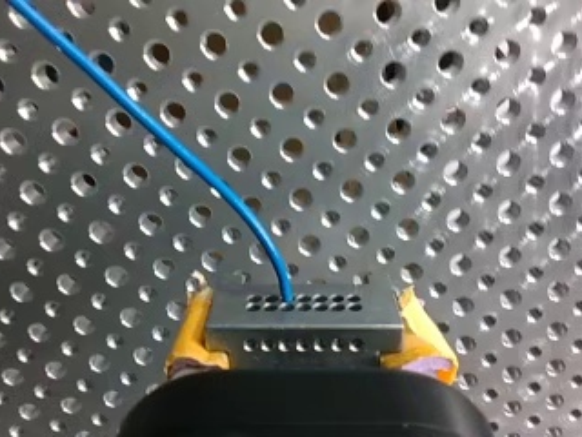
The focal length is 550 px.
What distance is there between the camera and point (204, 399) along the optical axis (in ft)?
0.268

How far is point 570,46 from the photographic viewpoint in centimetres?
19.6

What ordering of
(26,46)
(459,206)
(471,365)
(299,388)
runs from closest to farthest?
1. (299,388)
2. (26,46)
3. (459,206)
4. (471,365)

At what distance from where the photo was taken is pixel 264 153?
0.682 feet

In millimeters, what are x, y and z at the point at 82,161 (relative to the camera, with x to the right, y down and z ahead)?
(-78, -21, 207)

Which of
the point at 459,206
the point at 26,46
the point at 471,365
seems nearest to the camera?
the point at 26,46

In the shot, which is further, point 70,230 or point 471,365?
point 471,365

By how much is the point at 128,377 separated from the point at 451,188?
0.165 m

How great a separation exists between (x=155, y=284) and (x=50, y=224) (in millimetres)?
47

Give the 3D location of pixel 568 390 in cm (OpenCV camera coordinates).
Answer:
(13.0, 8.1, 25.4)

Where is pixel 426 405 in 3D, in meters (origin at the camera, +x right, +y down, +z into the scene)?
(0.020, 0.028, 0.080)

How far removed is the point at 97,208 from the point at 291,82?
0.090 m

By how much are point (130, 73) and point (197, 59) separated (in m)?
0.024

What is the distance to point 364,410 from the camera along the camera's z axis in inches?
3.09

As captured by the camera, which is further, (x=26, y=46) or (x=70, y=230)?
(x=70, y=230)

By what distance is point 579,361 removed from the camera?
0.248m

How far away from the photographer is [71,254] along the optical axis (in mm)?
222

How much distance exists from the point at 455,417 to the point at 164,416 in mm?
43

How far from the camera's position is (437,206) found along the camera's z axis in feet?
0.714

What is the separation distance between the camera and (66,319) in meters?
0.234

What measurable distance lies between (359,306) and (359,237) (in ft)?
0.328

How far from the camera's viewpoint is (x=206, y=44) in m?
0.194

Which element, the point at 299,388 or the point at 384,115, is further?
the point at 384,115
